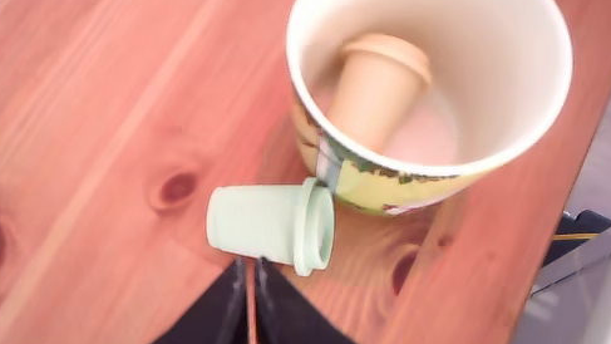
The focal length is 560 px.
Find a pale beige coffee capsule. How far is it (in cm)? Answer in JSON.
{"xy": [385, 70], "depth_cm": 21.2}
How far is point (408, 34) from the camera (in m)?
0.224
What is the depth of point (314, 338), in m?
0.089
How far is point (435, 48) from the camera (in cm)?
22.3
